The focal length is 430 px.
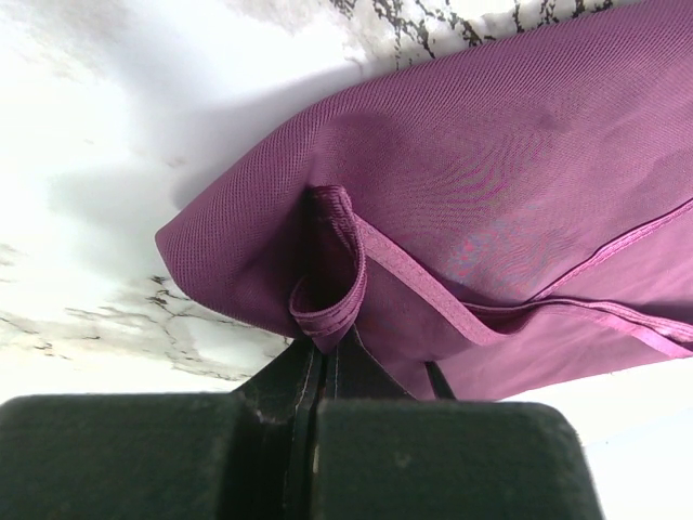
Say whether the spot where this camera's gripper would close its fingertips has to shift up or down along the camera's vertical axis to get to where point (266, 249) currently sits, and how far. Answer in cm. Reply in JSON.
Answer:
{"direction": "up", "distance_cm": 2.2}

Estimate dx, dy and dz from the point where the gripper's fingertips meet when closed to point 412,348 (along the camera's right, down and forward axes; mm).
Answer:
(31, 13, 15)

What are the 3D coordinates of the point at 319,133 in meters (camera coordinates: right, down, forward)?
(-0.006, -0.025, 0.082)

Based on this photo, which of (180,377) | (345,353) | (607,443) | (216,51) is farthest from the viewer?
(607,443)

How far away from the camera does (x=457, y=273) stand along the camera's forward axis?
136mm

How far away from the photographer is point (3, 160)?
0.250ft

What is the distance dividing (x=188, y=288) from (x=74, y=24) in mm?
56

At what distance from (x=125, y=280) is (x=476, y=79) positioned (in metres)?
0.096

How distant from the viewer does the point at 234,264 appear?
0.098 meters

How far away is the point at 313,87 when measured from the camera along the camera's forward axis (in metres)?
0.079

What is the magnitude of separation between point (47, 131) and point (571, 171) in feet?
0.385

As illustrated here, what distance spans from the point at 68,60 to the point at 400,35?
0.054 m

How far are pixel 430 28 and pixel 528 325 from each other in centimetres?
13.7

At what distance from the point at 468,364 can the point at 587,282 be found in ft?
0.202

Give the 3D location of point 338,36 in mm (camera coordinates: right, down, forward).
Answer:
(-2, -39, 73)

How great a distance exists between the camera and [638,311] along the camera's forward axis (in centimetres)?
19.5

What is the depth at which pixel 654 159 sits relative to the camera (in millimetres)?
117

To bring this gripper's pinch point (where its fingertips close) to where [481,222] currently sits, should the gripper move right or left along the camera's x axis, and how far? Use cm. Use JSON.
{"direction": "right", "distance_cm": 4.3}

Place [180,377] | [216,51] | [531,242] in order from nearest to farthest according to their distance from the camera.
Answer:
[216,51]
[531,242]
[180,377]

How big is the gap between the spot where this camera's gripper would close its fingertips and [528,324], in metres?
0.086

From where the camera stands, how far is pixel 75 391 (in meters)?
0.152

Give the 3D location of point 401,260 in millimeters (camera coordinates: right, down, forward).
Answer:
(14, -1, 119)

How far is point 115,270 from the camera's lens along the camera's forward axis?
10.6cm

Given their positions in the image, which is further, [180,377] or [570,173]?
[180,377]

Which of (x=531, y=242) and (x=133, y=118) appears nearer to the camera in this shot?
(x=133, y=118)

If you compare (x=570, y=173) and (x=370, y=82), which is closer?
(x=370, y=82)

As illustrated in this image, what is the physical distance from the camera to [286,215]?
0.094 metres
